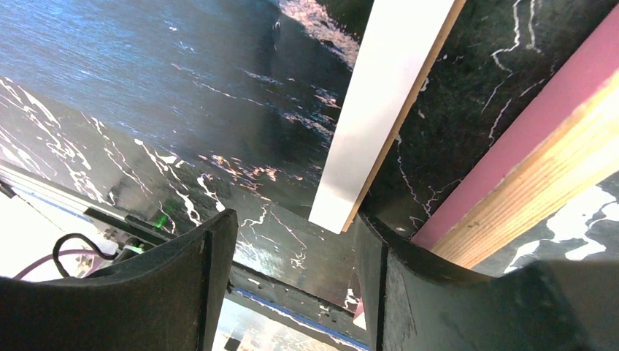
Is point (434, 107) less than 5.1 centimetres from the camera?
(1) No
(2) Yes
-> 1
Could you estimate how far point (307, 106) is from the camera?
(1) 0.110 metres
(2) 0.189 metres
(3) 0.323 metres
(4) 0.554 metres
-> 1
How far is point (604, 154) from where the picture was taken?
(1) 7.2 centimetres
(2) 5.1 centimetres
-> 1
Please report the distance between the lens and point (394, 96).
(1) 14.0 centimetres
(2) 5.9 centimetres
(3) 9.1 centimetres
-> 3
